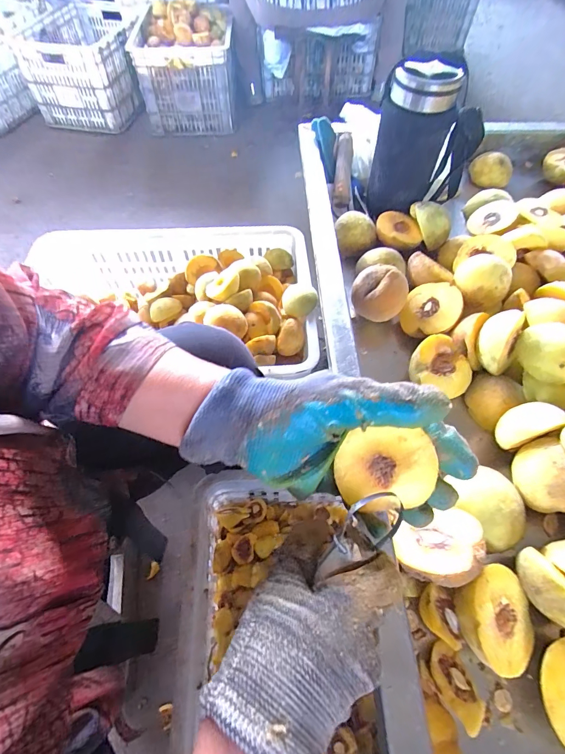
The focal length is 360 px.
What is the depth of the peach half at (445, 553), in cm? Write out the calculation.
Edges: (393, 546), (485, 546)
Actual size ≈ 7.1 cm
Size in the image = 485 − 393 = 92 px
Distance from the camera = focal length × actual size ÷ size in the image = 360 × 7.1 ÷ 92 = 27.8 cm
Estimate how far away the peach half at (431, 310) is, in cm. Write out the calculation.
Edges: (399, 313), (462, 313)
Actual size ≈ 7.3 cm
Size in the image = 462 − 399 = 63 px
Distance from the camera = focal length × actual size ÷ size in the image = 360 × 7.3 ÷ 63 = 41.7 cm
